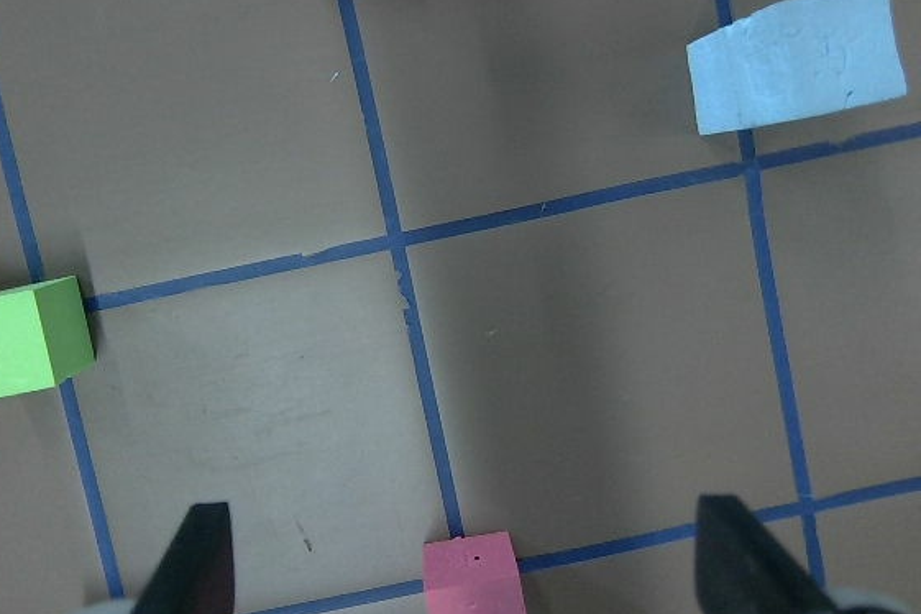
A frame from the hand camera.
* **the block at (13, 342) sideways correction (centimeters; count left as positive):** 24.4
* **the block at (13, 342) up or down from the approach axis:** down
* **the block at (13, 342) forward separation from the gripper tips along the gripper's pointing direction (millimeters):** 288
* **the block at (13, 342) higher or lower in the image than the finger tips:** higher
